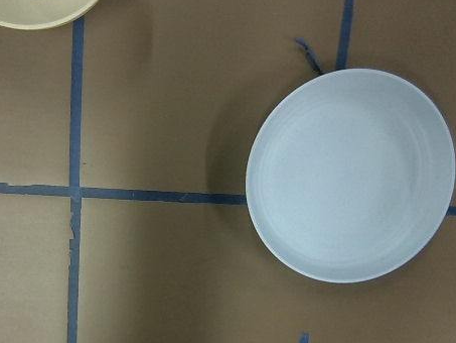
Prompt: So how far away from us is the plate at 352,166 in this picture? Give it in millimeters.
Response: 460 millimeters

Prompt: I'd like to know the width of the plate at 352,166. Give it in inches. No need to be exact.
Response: 8 inches

